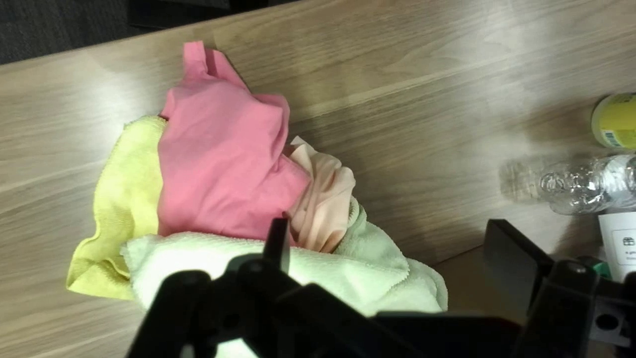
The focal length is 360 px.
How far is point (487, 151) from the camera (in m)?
0.443
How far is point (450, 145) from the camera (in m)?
0.434
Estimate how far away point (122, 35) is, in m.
1.034
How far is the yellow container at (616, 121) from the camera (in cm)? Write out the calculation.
Real size ≈ 6.6 cm
Edges: (613, 94), (613, 148)
Apparent size = 148 - 94 = 54 px
Depth = focal length · real size / apparent size = 360 · 6.6 / 54 = 44.0 cm
